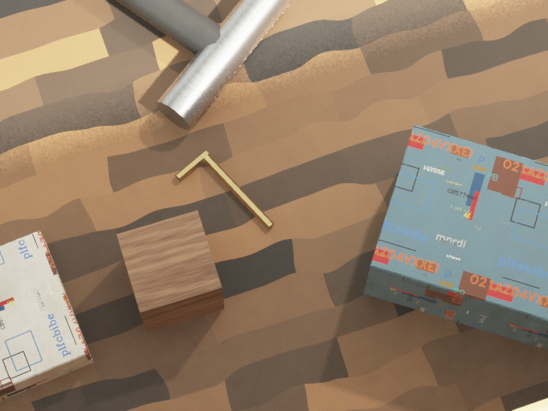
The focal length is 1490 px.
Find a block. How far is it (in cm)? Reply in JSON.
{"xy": [171, 271], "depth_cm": 87.7}
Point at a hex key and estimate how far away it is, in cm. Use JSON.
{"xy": [228, 182], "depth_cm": 94.2}
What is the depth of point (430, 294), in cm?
88.2
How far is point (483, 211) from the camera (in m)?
0.875
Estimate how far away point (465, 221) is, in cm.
87.3
